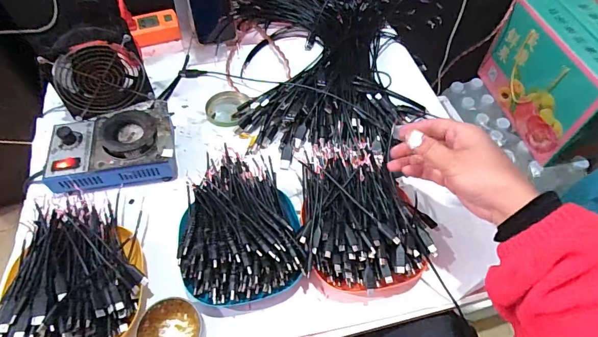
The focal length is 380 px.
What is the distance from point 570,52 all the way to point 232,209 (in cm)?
75.1

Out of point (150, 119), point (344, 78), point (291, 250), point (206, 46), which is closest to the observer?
point (291, 250)

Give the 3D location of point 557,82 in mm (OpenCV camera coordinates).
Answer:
(541, -180, 803)

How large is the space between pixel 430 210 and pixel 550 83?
54.5 centimetres

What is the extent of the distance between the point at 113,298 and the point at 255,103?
321 millimetres

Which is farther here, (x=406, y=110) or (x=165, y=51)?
(x=165, y=51)

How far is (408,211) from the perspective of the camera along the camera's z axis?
440 millimetres

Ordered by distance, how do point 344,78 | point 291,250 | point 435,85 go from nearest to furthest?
point 291,250 → point 344,78 → point 435,85

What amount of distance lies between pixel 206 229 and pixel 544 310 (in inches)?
12.25

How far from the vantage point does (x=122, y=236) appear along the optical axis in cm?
42.9

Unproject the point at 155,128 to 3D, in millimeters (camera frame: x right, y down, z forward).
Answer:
(-186, -51, 499)

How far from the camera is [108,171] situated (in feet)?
1.553

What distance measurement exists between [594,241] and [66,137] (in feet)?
1.850

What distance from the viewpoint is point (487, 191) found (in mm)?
340

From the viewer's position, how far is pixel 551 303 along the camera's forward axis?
29.4cm

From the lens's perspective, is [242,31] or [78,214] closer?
[78,214]

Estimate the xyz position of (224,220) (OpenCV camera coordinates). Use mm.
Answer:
(-79, 55, 410)

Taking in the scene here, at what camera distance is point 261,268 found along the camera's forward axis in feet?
1.264

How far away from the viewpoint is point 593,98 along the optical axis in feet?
2.405

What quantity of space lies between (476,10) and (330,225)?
28.24 inches

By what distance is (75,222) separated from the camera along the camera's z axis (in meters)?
0.417

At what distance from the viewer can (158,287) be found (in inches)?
17.28

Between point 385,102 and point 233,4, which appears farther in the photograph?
point 233,4
